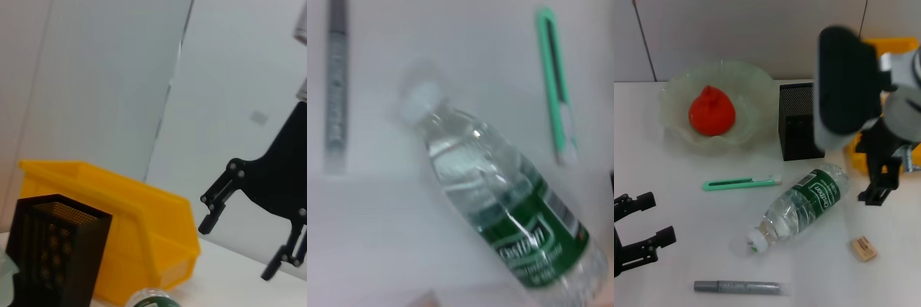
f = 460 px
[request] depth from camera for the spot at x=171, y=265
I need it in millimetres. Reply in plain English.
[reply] By my estimate, the spot at x=171, y=265 is 531 millimetres from the camera.
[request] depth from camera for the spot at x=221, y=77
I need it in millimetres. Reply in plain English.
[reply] By my estimate, the spot at x=221, y=77 is 939 millimetres from the camera.
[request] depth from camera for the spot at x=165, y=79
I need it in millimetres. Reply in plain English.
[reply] By my estimate, the spot at x=165, y=79 is 963 millimetres from the camera.
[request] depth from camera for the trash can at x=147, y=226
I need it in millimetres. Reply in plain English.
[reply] By my estimate, the trash can at x=147, y=226 is 496 millimetres from the camera.
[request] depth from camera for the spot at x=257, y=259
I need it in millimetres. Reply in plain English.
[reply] By my estimate, the spot at x=257, y=259 is 907 millimetres from the camera.
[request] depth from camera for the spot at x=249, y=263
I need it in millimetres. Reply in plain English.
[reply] By my estimate, the spot at x=249, y=263 is 860 millimetres from the camera.
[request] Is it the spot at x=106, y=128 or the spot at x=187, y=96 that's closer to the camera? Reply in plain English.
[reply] Of the two, the spot at x=106, y=128 and the spot at x=187, y=96, the one nearest the camera is the spot at x=106, y=128.
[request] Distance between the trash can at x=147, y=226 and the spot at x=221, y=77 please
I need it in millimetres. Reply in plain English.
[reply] The trash can at x=147, y=226 and the spot at x=221, y=77 sit about 521 millimetres from each other.
